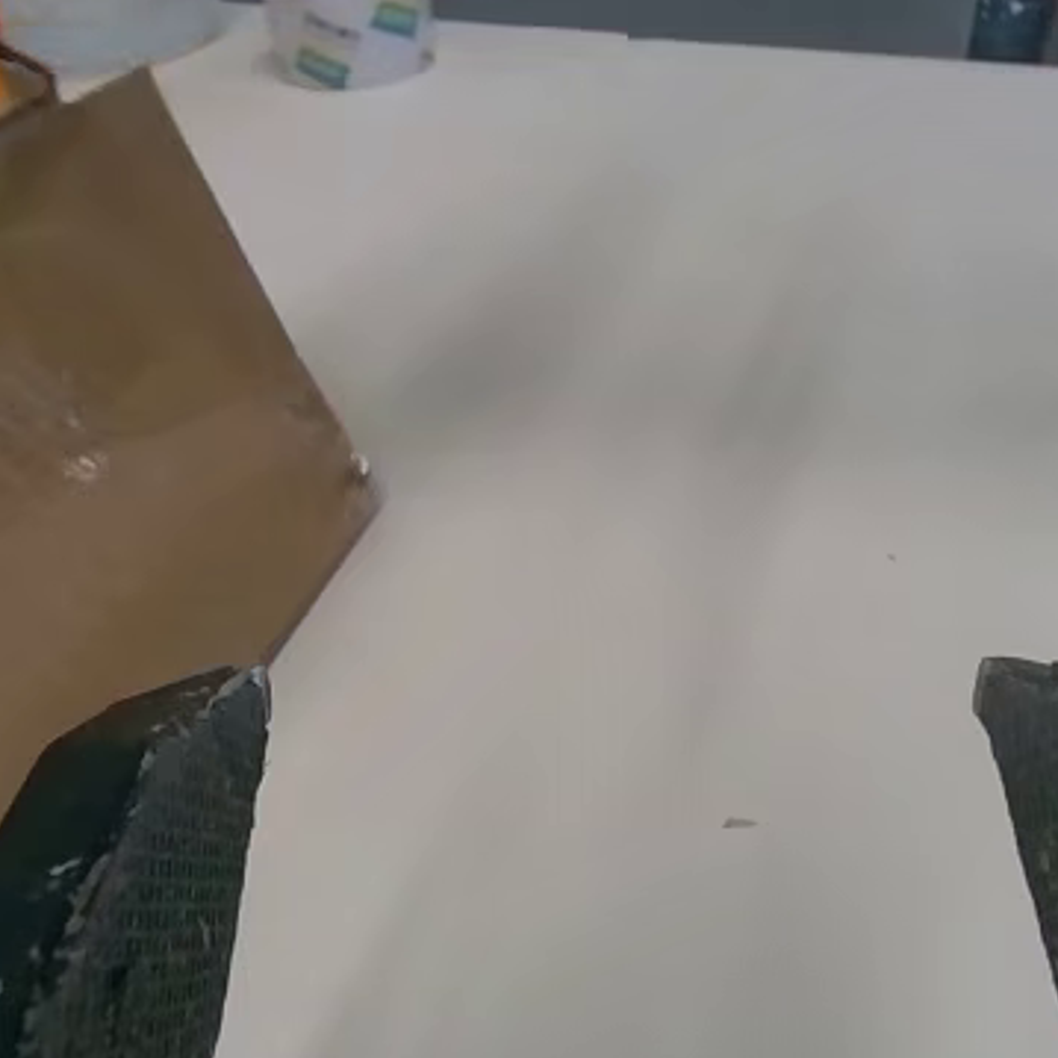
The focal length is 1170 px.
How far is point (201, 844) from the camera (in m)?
0.085
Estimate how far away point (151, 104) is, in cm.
25.7
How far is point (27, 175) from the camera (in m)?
0.234
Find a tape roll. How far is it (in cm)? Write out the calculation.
Pixel: (346, 1)
Opposite edges: (265, 19), (432, 5)
Span in the image = √((432 - 265)² + (19 - 5)²) = 168 px
Real span ≈ 9.0 cm
Distance from the camera = focal length · real span / span in the image = 1170 · 9.0 / 168 = 62.7 cm
